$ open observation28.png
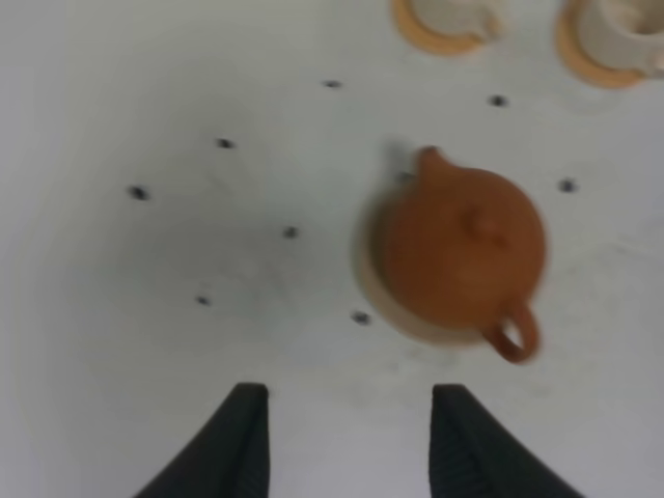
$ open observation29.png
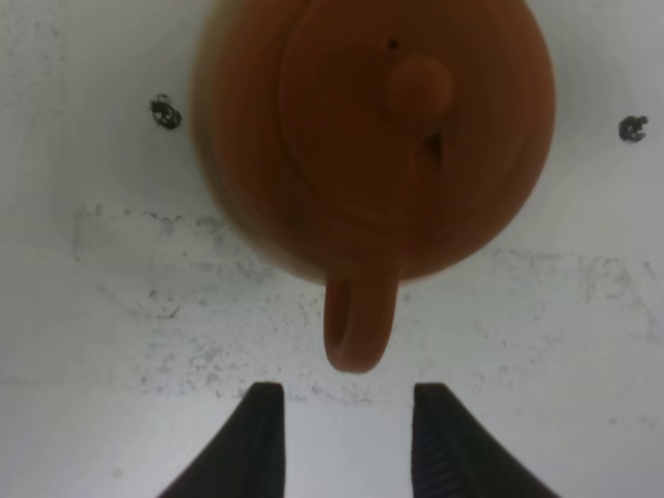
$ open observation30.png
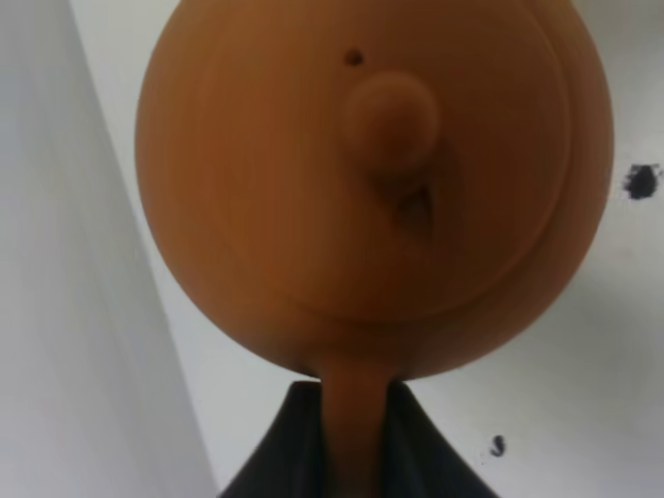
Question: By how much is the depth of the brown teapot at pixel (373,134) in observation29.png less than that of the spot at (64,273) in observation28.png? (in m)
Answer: 0.249 m

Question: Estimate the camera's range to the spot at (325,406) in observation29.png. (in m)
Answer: 0.212 m

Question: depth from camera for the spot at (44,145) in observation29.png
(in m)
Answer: 0.194 m

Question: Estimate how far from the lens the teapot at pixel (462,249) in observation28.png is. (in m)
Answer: 0.321 m

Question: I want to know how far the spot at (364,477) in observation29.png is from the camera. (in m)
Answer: 0.216 m

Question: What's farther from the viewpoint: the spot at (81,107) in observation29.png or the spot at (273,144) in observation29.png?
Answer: The spot at (81,107) in observation29.png

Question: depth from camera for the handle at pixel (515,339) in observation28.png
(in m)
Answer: 0.355 m

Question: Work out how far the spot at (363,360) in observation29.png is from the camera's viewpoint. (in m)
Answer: 0.154 m

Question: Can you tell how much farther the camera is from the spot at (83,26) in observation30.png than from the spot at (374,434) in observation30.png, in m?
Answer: 0.321 m

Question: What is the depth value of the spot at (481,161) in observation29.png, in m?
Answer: 0.138 m

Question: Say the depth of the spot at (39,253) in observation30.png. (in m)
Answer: 0.384 m

